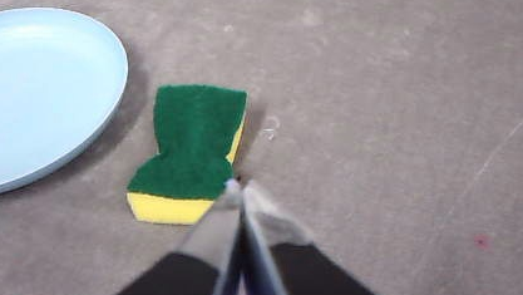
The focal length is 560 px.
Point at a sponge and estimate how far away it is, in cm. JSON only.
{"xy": [198, 118], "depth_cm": 39.0}
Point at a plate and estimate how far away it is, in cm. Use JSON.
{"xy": [0, 98], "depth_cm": 45.4}
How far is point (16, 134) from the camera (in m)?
0.424
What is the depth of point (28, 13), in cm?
50.8
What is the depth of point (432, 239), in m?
0.353
